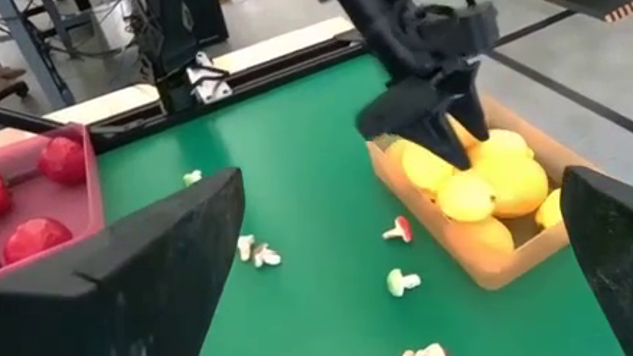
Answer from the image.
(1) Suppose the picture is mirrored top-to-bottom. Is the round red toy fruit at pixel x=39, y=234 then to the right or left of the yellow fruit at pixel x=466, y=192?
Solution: Left
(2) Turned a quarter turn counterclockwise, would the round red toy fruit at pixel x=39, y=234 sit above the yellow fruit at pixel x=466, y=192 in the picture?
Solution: No
